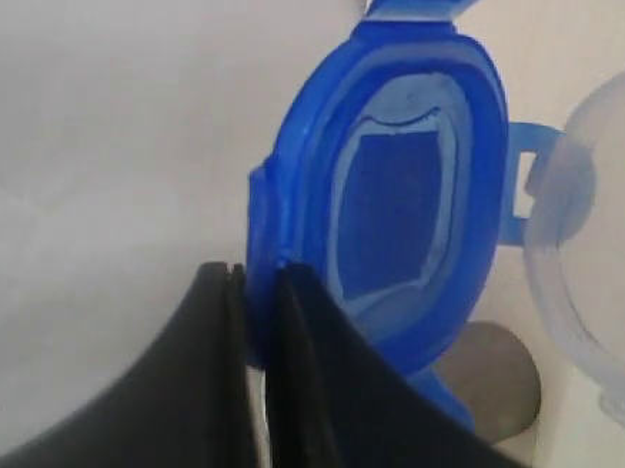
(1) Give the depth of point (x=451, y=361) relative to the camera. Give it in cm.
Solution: 35.6 centimetres.
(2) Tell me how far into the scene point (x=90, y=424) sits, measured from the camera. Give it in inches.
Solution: 2.7 inches.
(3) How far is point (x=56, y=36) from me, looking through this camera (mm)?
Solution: 379 millimetres.
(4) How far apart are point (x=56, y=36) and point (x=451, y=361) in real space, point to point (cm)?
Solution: 27.3 centimetres.
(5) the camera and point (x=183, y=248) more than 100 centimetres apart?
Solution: No.
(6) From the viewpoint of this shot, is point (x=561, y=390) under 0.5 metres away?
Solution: Yes.
